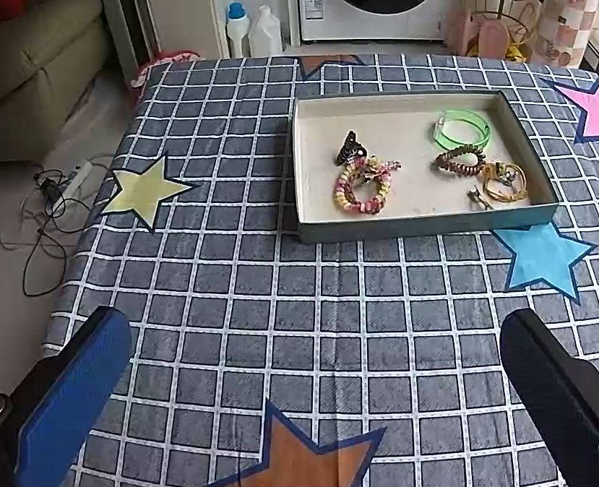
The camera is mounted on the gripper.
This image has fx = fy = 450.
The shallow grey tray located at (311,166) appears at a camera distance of 530 millimetres.
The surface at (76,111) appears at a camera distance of 1507 millimetres.
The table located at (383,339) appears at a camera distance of 399 millimetres.
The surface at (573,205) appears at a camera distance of 468 millimetres.
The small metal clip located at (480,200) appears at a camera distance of 476 millimetres.
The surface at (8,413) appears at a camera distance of 71 millimetres.
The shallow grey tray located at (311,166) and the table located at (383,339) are 232 millimetres apart.
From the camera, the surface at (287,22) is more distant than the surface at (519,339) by 1495 millimetres.
